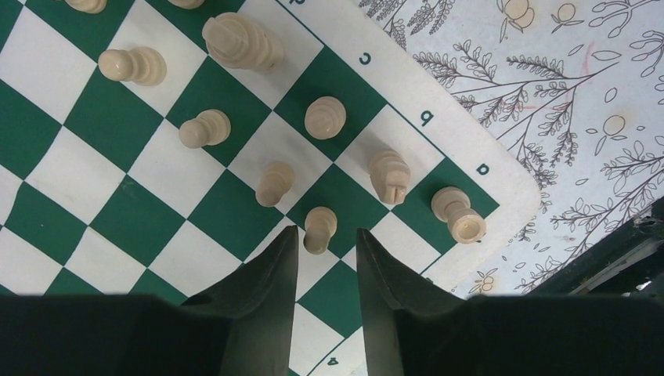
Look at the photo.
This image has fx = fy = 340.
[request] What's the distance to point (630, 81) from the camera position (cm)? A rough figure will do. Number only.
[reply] 14
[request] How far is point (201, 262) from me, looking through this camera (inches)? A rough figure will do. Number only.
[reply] 7
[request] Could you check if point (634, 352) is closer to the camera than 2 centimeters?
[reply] nope
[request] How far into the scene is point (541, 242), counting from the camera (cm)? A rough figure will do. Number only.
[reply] 17
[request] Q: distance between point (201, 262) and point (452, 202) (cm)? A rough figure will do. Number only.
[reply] 13
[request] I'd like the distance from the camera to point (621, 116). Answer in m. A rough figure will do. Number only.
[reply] 0.15
